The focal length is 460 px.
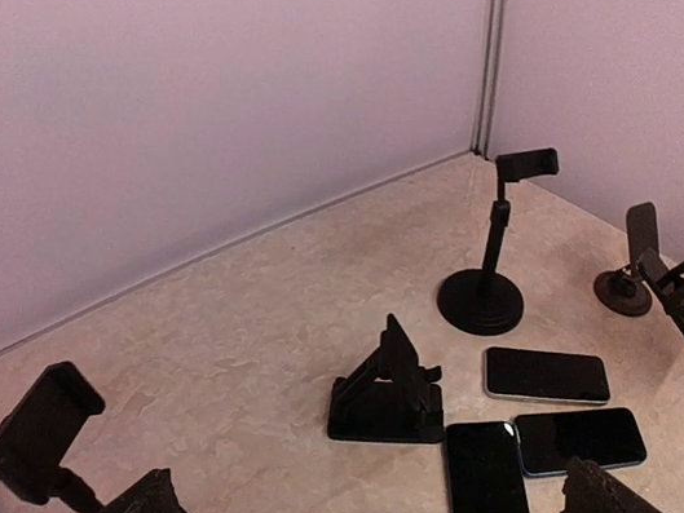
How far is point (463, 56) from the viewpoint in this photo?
0.824m

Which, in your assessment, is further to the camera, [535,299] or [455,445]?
[535,299]

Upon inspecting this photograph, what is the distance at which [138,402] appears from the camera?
1.498 ft

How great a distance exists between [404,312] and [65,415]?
0.423m

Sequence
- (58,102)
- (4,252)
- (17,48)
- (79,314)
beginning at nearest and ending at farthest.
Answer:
(17,48) < (58,102) < (4,252) < (79,314)

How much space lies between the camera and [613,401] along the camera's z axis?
432mm

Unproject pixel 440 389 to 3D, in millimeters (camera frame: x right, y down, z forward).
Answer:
(103, 140, 459)

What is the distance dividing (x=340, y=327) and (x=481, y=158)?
0.554 m

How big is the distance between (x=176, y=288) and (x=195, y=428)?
233 mm

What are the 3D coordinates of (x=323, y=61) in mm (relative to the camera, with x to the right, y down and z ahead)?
(-30, -297, 654)

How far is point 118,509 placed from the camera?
0.237 feet

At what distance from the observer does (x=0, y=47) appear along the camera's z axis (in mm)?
375

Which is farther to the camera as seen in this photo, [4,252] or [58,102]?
[4,252]

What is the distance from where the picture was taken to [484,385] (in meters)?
0.466

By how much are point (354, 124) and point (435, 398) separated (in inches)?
19.09

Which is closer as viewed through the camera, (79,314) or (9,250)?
(9,250)

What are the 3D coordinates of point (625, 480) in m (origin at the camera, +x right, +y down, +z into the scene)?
(0.279, 0.221, 0.354)

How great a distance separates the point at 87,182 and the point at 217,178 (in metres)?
0.192

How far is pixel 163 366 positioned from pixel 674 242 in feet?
2.813

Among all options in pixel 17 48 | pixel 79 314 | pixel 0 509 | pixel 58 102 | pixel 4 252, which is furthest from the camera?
pixel 79 314

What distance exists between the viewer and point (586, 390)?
43.7 cm

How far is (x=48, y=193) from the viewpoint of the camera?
1.620 ft

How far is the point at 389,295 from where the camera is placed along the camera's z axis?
0.588m
